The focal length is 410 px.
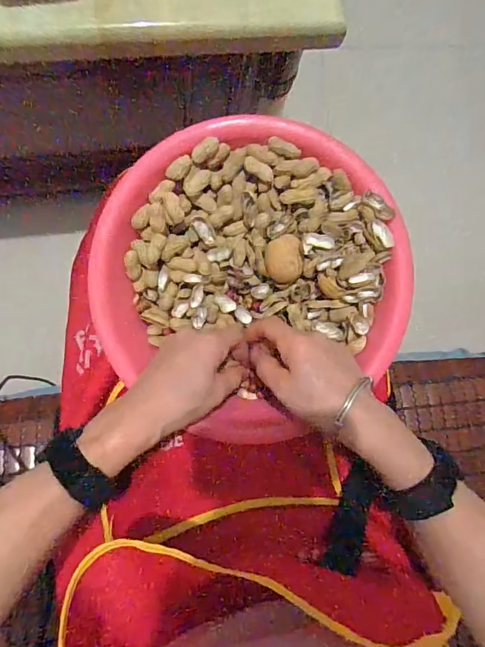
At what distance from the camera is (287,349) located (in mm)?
322

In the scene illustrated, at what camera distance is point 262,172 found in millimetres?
346

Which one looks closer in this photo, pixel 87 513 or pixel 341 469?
pixel 87 513

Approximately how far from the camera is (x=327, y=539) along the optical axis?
29.5cm

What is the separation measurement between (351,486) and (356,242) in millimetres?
203

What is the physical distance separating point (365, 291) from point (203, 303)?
147mm

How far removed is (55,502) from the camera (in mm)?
259

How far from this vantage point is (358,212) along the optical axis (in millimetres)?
347

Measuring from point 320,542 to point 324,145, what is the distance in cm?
31.3

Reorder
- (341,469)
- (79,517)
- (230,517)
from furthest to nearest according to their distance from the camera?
(341,469)
(230,517)
(79,517)

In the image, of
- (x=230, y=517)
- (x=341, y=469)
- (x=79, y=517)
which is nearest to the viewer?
(x=79, y=517)

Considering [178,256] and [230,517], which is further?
[178,256]

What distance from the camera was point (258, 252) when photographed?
1.188 feet

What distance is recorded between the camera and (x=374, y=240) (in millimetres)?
347

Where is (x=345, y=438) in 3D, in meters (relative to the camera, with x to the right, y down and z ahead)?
(0.075, 0.084, 0.300)

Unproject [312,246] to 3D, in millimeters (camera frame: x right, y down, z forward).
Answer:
(62, -68, 363)

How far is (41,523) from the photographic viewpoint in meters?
0.25

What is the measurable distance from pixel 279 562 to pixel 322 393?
0.12 metres

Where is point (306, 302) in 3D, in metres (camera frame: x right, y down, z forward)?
(0.059, -0.019, 0.378)

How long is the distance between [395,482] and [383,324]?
131mm

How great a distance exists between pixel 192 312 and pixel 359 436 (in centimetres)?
18.7

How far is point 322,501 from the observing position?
0.32 m

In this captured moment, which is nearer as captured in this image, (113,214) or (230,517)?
(230,517)
